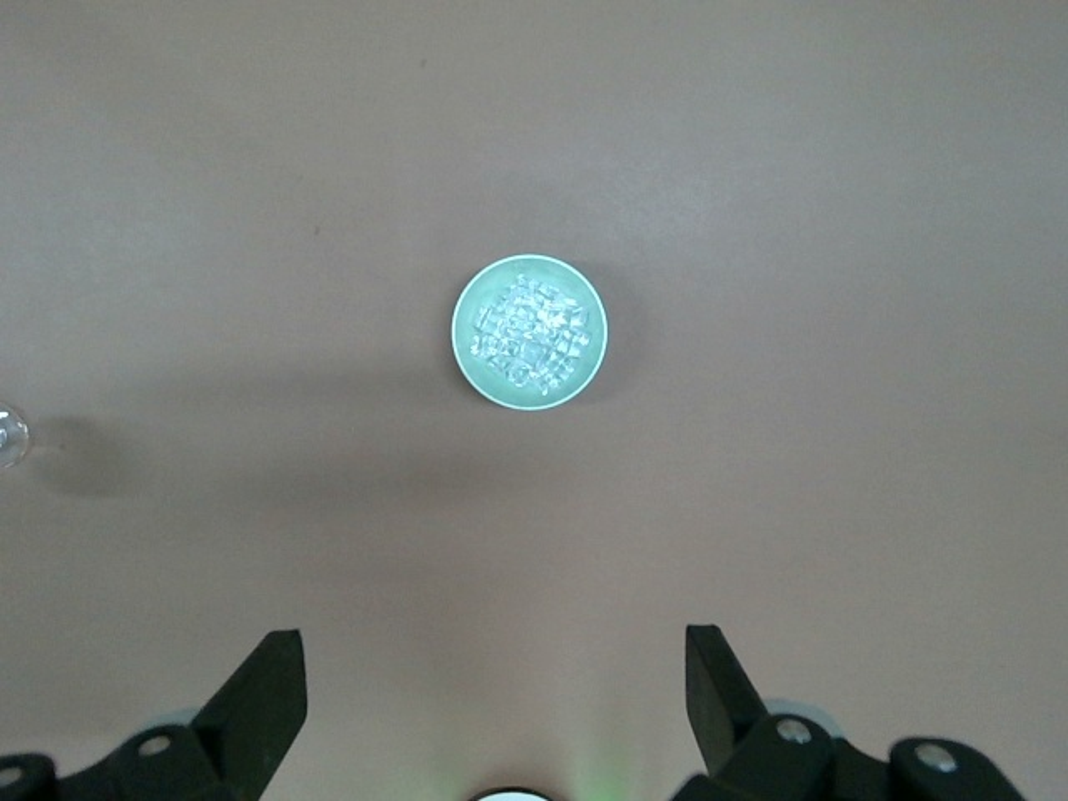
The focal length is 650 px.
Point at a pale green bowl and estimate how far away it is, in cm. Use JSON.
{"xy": [503, 274], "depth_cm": 57.0}
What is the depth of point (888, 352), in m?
0.61
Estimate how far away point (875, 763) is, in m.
0.10
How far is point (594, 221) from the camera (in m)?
0.59
